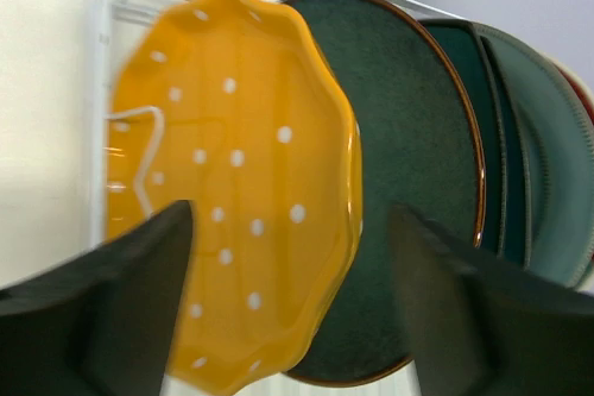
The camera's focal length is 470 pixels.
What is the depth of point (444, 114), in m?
0.214
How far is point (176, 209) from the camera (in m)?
0.135
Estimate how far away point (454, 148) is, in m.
0.210
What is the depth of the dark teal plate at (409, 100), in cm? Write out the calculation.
Real span ~ 17.9 cm
Edge pixels: (386, 2), (386, 375)
Span in the image = 375 - 2 = 373 px
Depth = focal length * real span / span in the image = 470 * 17.9 / 373 = 22.6 cm
